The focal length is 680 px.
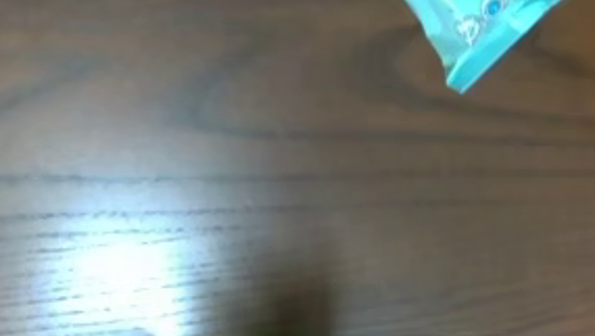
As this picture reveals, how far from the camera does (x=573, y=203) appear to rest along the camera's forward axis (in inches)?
14.52

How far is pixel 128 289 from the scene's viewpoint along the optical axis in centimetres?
36.2

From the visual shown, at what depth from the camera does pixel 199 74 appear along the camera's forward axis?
335 mm

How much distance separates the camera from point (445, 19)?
30.7 cm

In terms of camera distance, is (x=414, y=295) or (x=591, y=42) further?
(x=414, y=295)

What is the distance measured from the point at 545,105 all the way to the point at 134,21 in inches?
8.24

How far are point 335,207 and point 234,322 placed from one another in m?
0.084

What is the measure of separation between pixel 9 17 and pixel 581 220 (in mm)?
310

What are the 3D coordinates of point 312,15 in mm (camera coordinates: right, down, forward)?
(6, -75, 332)

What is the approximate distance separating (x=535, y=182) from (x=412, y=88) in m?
0.081

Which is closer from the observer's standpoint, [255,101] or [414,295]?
[255,101]

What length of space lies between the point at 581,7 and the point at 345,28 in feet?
0.377

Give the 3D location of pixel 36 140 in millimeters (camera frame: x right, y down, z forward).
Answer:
(-135, -14, 336)

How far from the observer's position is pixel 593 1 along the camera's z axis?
1.120 ft

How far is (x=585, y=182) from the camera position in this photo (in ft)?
1.201

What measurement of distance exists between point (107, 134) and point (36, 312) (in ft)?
0.355

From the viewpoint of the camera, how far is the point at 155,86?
334mm

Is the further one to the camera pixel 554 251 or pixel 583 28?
pixel 554 251

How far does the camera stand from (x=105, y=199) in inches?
13.69

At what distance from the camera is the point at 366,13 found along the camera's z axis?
1.094 ft

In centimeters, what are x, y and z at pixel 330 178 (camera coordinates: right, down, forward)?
(1.6, 0.5, 35.5)
